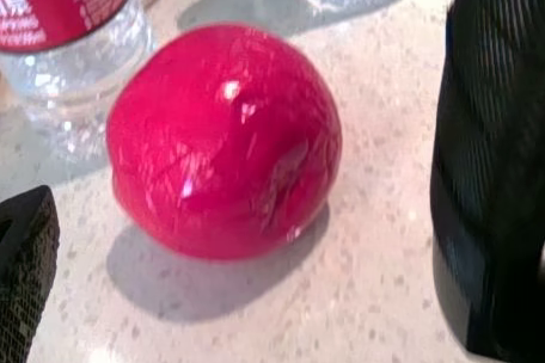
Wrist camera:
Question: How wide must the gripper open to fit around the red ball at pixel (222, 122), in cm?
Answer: about 7.4 centimetres

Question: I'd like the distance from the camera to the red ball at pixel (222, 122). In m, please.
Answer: about 0.238 metres

